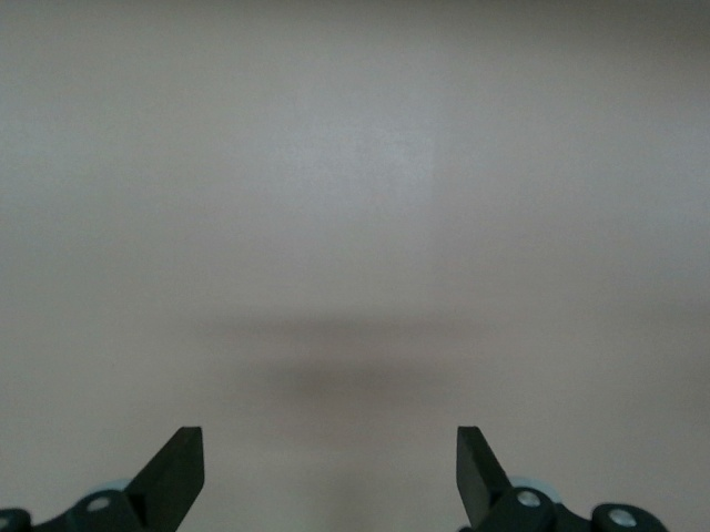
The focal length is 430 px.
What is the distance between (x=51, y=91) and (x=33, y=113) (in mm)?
39

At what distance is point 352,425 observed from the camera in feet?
2.082

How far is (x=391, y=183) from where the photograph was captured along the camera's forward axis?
0.594 meters

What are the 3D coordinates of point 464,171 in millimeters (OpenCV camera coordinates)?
(146, -138, 593)

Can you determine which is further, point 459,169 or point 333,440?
point 333,440

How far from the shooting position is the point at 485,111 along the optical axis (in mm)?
584

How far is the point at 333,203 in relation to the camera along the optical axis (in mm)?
597

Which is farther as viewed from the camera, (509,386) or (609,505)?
(509,386)

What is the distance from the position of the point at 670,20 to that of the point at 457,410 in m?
0.609

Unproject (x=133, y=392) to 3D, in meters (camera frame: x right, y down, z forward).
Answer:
(-0.329, 0.179, 0.625)

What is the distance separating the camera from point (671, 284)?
0.615 meters

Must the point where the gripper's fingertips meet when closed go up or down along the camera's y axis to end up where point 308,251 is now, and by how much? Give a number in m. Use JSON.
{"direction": "up", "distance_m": 0.090}

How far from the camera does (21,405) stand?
625 mm

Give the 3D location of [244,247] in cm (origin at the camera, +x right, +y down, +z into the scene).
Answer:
(-16.0, -3.2, 60.3)

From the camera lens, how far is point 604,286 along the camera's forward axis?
61.5 cm

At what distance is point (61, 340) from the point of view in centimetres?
61.5

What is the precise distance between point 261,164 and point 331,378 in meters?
0.319

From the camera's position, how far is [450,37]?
57.2 centimetres

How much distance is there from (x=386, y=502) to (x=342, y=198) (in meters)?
0.460

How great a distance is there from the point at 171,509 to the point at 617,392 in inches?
26.78

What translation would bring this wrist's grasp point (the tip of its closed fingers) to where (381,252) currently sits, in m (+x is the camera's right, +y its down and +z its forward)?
(0.042, -0.089, 0.441)

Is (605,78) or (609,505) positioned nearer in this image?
(609,505)

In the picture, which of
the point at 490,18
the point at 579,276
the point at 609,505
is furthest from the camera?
the point at 579,276

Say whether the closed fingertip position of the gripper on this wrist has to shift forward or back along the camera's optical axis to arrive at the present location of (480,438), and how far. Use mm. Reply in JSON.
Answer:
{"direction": "back", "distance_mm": 27}

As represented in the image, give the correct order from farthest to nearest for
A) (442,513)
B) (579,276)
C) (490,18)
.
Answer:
1. (442,513)
2. (579,276)
3. (490,18)

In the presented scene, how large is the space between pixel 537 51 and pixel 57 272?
73.2cm

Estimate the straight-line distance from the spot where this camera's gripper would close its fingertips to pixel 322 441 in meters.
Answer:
0.512
